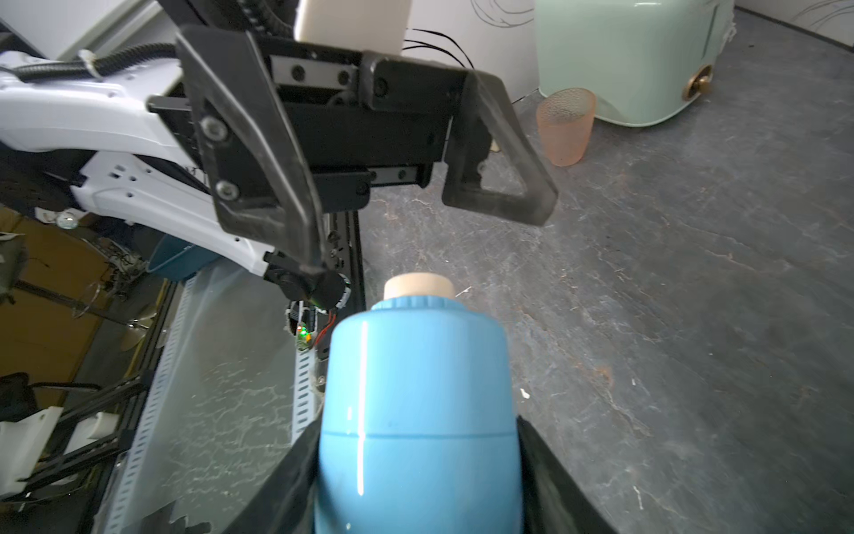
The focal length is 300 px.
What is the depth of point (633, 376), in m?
0.298
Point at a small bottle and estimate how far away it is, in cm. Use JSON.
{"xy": [419, 440], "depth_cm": 6.6}
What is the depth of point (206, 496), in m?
0.433
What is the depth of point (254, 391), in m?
0.493
